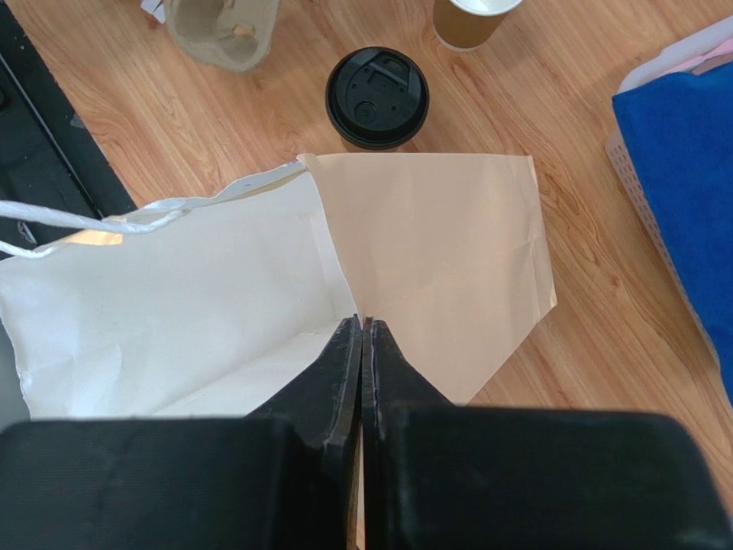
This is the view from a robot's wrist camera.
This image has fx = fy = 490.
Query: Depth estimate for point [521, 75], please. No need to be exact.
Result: roughly 524 mm
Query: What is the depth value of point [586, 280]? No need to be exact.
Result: roughly 513 mm
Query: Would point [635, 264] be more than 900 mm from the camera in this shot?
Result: no
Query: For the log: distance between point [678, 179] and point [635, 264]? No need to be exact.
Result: roughly 138 mm
